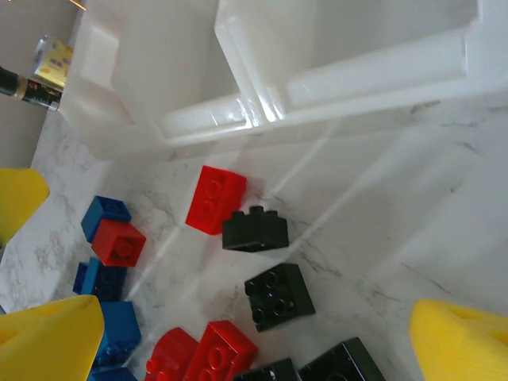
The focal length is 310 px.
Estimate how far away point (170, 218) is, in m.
0.29
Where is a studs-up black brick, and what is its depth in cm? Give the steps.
Position in the image: (279, 299)
Edges: (251, 305), (304, 286)
Size in pixels = sqrt((304 - 251)^2 + (305 - 286)^2) = 56 px
Real size: about 3.4 cm
Distance = focal length * real size / size in pixels = 310 * 3.4 / 56 = 18.8 cm
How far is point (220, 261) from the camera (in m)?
0.24
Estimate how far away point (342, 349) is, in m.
0.15
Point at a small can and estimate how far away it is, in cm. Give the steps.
Position in the image: (53, 55)
Edges: (46, 83), (57, 39)
Size in pixels = sqrt((57 - 46)^2 + (83 - 39)^2) = 45 px
Real size: about 7.2 cm
Distance = focal length * real size / size in pixels = 310 * 7.2 / 45 = 49.6 cm
